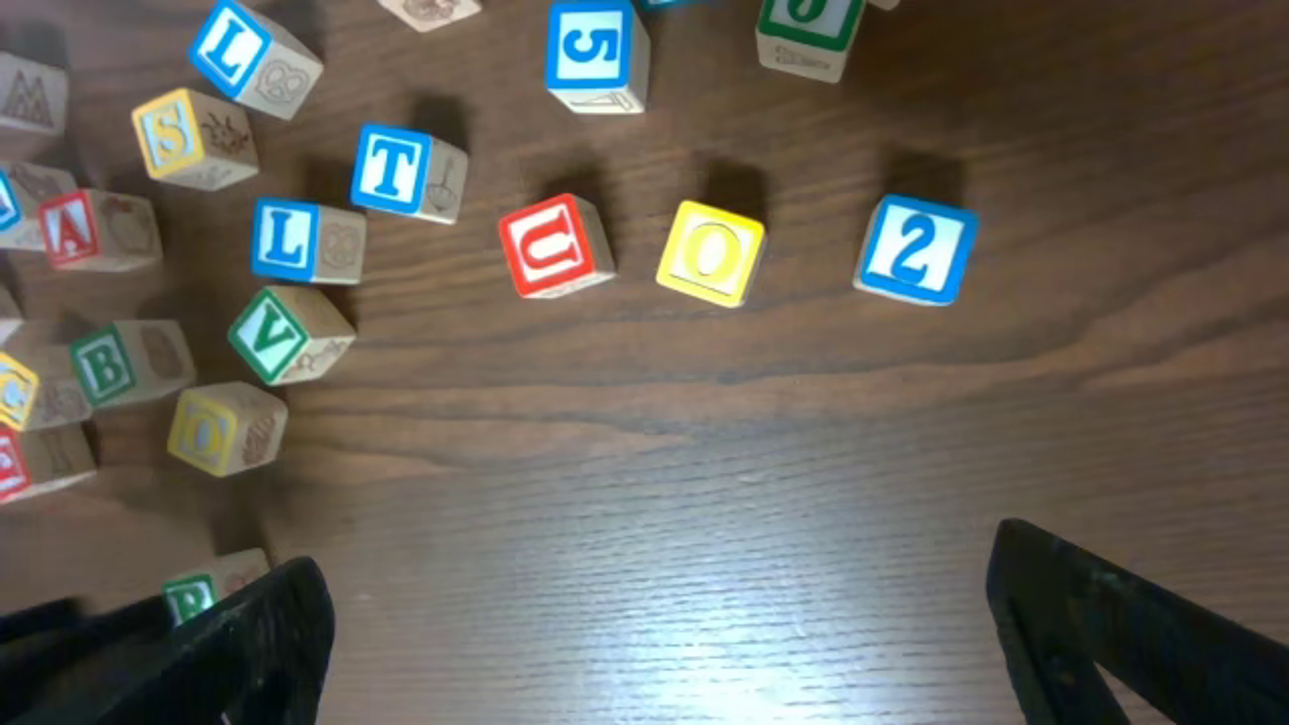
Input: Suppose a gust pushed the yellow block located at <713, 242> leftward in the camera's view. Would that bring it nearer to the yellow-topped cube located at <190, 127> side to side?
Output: Yes.
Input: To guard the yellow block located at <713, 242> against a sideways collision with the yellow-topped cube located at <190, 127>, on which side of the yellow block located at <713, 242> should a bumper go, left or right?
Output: Left.
